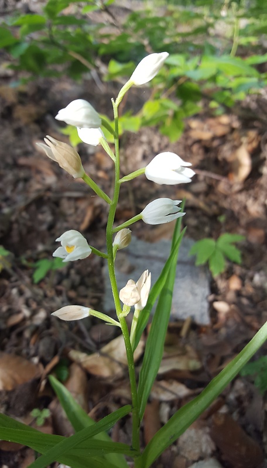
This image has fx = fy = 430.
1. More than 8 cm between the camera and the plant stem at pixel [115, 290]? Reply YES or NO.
YES.
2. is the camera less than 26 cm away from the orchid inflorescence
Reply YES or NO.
YES.
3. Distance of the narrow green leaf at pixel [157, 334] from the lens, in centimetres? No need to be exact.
The estimated depth of the narrow green leaf at pixel [157, 334] from the camera is 20 cm.
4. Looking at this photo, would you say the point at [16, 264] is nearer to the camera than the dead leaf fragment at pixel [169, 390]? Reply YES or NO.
NO.
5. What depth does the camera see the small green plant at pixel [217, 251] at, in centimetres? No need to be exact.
The camera sees the small green plant at pixel [217, 251] at a depth of 30 cm.
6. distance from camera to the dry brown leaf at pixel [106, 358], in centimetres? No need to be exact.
Relative to the camera, the dry brown leaf at pixel [106, 358] sits at a depth of 25 cm.
